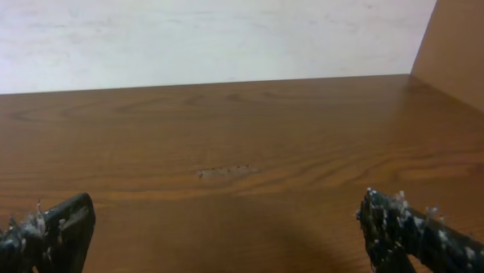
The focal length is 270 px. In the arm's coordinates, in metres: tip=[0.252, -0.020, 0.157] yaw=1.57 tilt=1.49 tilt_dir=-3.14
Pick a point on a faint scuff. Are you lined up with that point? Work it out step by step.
Faint scuff: at (224, 172)
Where the gripper would land if lowered vertically: below the image
Gap right in the image ≈ -0.003 m
Gap up in the image ≈ 0.212 m
Image right, in the arm's axes = (cos(yaw), sin(yaw)) = (cos(1.57), sin(1.57)) = (0.001, 1.000)
Image up, in the arm's axes = (-sin(yaw), cos(yaw)) = (-1.000, 0.001)
Move = gap right × image right + gap up × image up = -0.003 × (0.001, 1.000) + 0.212 × (-1.000, 0.001) = (-0.212, -0.003) m
Target = tip + move = (0.252, -0.020) + (-0.212, -0.003) = (0.040, -0.023) m
Distance to move = √((-0.212)² + (-0.003)²) = 0.212 m
Lined up (within 0.02 m)? 0.212 ≥ 0.02, so no
